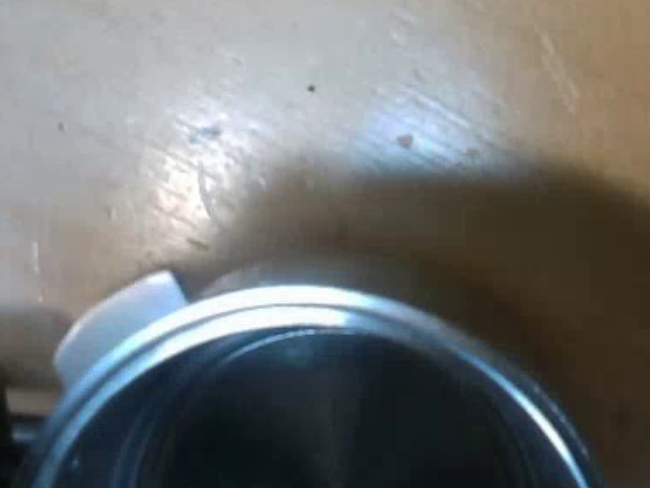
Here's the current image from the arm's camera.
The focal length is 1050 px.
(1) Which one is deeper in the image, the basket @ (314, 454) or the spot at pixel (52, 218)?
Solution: the spot at pixel (52, 218)
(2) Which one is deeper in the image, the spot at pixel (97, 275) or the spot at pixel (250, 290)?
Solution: the spot at pixel (97, 275)
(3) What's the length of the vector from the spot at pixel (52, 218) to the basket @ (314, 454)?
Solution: 1.9 in
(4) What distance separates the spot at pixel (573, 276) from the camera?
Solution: 4.8 in
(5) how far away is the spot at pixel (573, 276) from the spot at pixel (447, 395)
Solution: 0.9 in
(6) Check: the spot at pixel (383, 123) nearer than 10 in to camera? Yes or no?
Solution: yes
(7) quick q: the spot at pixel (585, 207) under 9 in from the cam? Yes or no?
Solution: yes
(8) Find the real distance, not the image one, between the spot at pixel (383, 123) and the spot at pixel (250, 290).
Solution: 1.4 in
